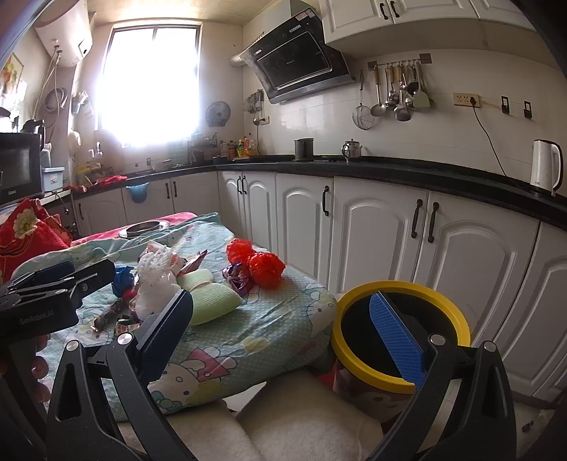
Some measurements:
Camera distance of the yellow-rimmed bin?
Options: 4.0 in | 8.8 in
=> 8.8 in
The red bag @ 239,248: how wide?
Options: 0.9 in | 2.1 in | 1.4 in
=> 2.1 in
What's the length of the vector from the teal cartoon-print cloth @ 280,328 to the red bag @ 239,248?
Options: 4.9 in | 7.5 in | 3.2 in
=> 7.5 in
